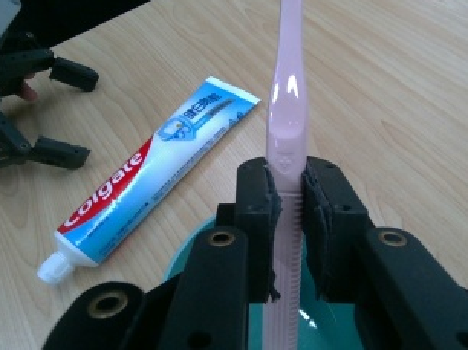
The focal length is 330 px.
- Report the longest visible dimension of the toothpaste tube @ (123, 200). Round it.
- ~8 inches
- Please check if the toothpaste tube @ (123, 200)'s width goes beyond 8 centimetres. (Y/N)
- N
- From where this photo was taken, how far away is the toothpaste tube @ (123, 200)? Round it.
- ~9 inches
